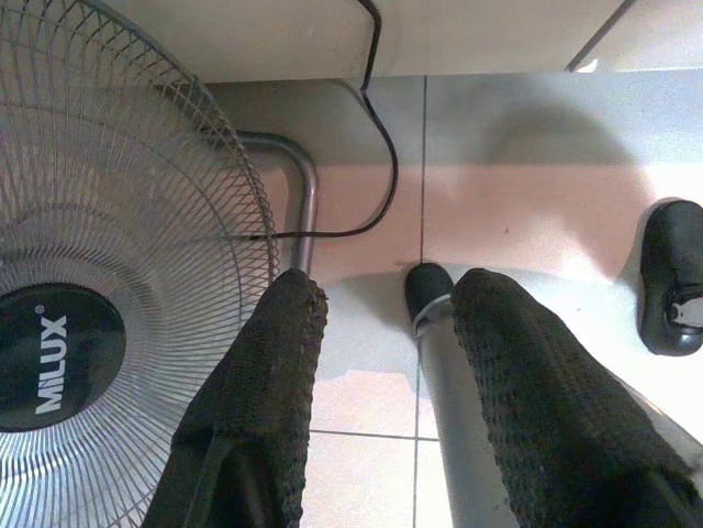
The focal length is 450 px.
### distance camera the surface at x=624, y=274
approximately 585 mm

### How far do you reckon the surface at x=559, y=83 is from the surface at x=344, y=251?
approximately 367 mm

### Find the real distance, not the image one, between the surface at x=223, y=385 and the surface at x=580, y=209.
approximately 627 mm

